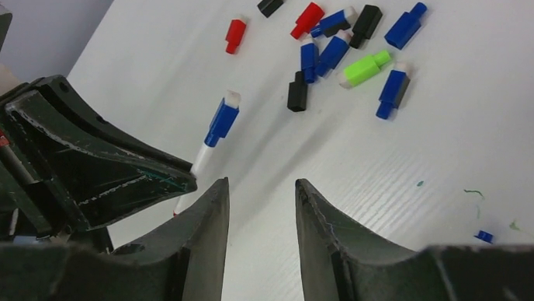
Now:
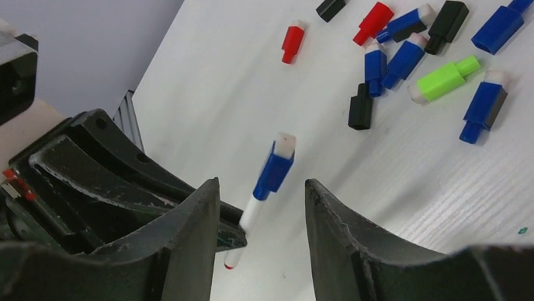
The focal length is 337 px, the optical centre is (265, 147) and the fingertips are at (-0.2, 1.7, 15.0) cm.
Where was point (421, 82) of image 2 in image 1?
[347, 70]
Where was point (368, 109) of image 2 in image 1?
[303, 93]
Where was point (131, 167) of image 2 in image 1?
[93, 125]
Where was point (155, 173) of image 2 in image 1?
[114, 132]
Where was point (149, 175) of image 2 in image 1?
[109, 133]
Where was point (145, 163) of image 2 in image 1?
[104, 124]
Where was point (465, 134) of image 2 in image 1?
[380, 112]
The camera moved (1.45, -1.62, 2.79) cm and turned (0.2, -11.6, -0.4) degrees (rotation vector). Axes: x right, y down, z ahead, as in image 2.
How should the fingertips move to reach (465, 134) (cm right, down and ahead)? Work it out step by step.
In image 1: (380, 112)
Lens distortion: small
Without the rotation = (380, 112) rotated by (-0.2, 11.6, 0.4) degrees = (463, 111)
Disparity in y = 111 − 134 = -23 px
Pixels from centre = 111 − 147 = -36 px
Depth = (focal length × move down − pixels from centre × move ahead) ÷ disparity = (337 × (-1.62) − (-36) × 2.79) ÷ (-23) = (-545.94 − (-100.44)) ÷ (-23) = -445.5 ÷ (-23) = 19.4 cm
Right of the camera = (x − centre x) × depth ÷ focal length = (465 − 265) × 19.4 ÷ 337 = 11.5 cm
Down from the camera = (y − centre y) × depth ÷ focal length = (134 − 147) × 19.4 ÷ 337 = -0.7 cm
Offset = (right, down, depth) − fingertips = (11.5, -0.7, 19.4) − (-0.2, 1.7, 15.0) = (11.7, -2.4, 4.4) cm
Would closing now pinch that exact spot? no
